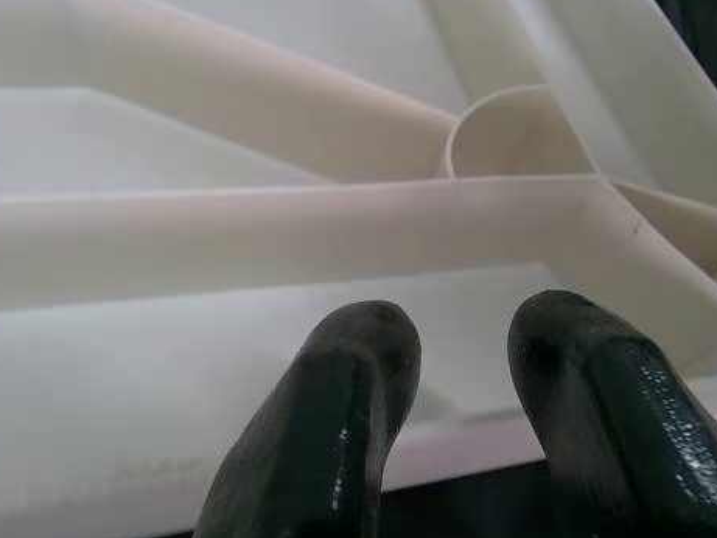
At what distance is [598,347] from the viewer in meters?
0.072

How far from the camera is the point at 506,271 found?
5.88 inches

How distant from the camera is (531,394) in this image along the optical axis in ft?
0.298

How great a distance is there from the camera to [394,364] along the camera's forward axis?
0.271 feet

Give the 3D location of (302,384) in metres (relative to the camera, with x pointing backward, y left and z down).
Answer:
(-0.070, 0.006, 0.013)

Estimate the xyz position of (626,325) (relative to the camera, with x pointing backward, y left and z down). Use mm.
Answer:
(-79, -34, 7)

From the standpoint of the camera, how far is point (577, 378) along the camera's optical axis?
7.2 centimetres

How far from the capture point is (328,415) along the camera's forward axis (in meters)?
0.067

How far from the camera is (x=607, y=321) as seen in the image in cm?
7.9

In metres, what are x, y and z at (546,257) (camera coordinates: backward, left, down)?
(-0.149, -0.045, -0.003)

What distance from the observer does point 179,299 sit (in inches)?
5.30

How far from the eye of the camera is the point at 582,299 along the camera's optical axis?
0.299ft
